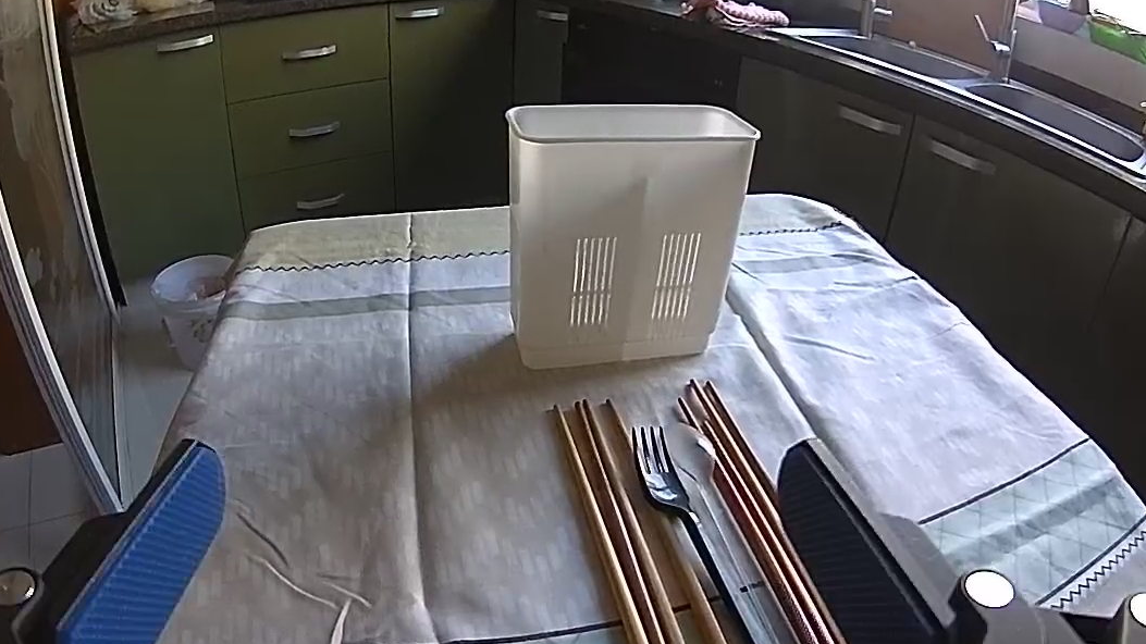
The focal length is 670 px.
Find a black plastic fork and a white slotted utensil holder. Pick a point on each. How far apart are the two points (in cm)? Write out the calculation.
Black plastic fork: pixel (721, 583), depth ≈ 27.8 cm
White slotted utensil holder: pixel (629, 235), depth ≈ 38.2 cm
Offset across the image ≈ 17.0 cm
Depth offset = 38.2 - 27.8 = 10.4 cm
Total distance = √(offset across the image² + depth offset²) = √(17.0² + 10.4²) = 19.9 cm
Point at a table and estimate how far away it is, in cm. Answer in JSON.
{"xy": [308, 529], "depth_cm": 31.1}
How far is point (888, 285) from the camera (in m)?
0.511
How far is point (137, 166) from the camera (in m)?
1.575
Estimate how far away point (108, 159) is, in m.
1.522
